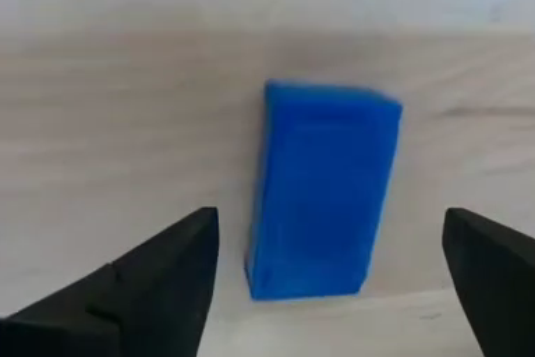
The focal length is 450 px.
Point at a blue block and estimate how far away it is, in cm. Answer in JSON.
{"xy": [323, 209], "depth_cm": 12.6}
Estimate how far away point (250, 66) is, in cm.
11.8
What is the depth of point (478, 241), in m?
0.09
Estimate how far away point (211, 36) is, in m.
0.11
